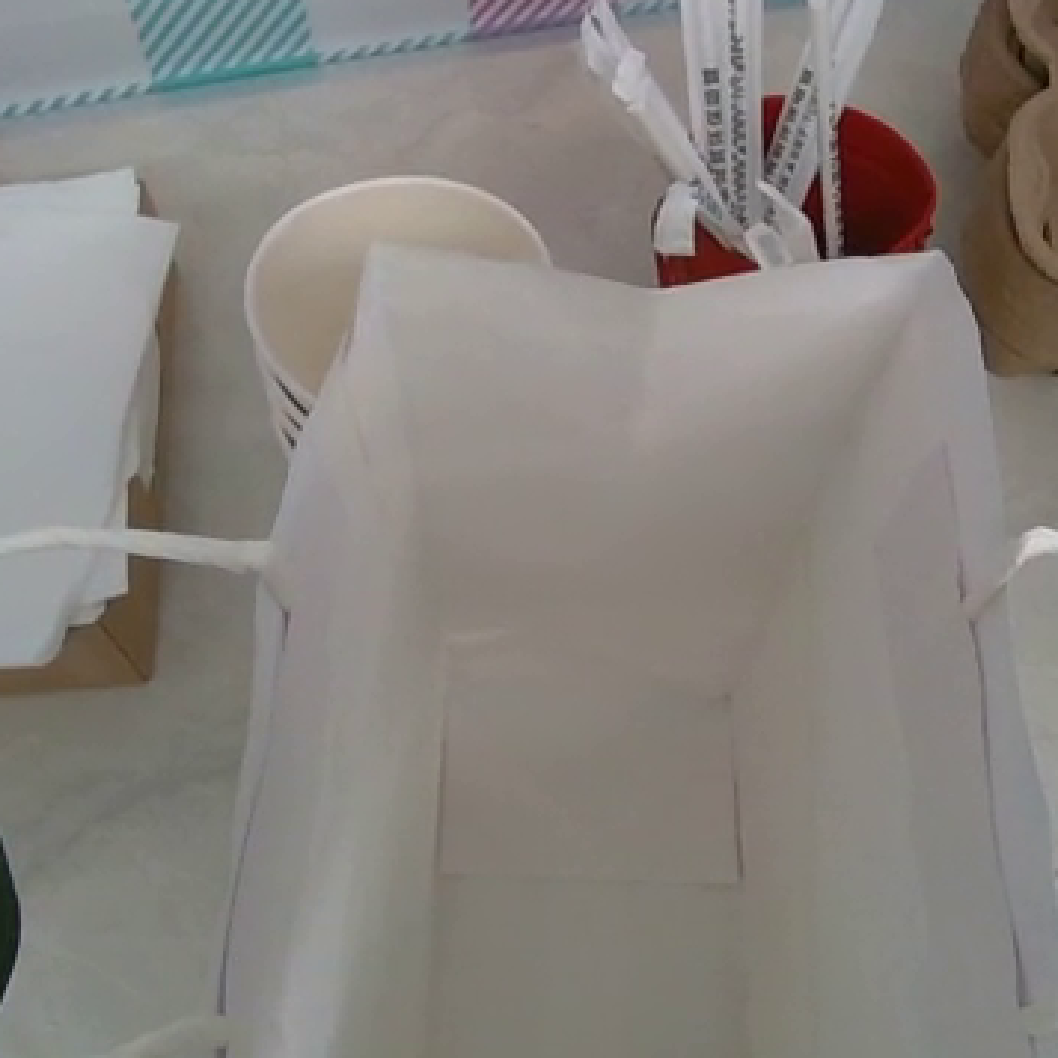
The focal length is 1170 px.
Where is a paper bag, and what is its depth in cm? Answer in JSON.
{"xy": [640, 812], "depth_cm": 42.8}
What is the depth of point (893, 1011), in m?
0.229
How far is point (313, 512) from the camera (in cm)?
19.9
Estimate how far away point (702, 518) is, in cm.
30.4
